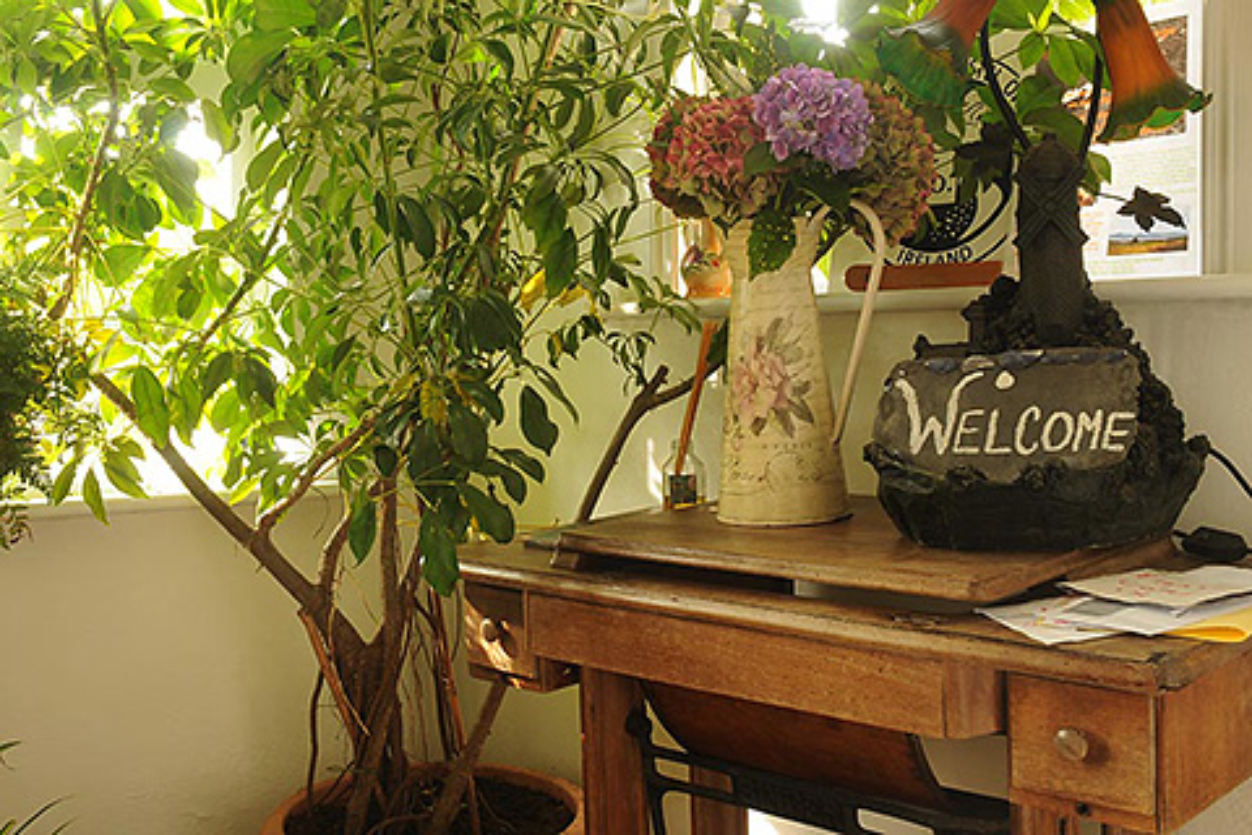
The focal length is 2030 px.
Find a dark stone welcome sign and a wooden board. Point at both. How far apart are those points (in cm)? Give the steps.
Dark stone welcome sign: at (1026, 450), depth ≈ 220.8 cm
Wooden board: at (833, 554), depth ≈ 225.7 cm
Difference across the image ≈ 23.6 cm
Depth difference = 225.7 - 220.8 = 4.9 cm
Total distance = sqrt(difference across the image^2 + depth difference^2) = sqrt(23.6^2 + 4.9^2) = 24.1 cm
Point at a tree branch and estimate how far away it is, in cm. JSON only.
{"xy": [228, 515], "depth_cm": 290.9}
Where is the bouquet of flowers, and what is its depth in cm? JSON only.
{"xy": [794, 157], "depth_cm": 230.5}
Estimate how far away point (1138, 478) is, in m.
2.220
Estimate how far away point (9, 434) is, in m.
2.570
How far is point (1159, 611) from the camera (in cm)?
206.6
